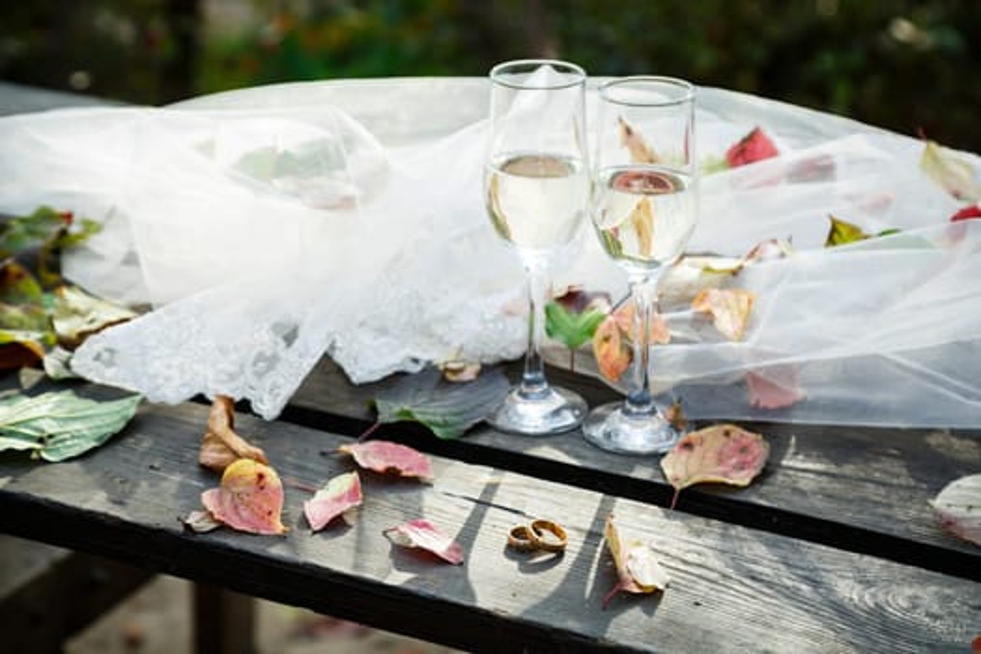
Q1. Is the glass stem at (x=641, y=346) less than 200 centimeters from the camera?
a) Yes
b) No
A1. a)

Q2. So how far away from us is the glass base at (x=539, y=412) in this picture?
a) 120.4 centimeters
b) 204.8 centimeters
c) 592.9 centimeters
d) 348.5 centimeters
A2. a)

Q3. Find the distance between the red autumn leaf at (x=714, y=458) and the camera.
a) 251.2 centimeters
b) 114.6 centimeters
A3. b)

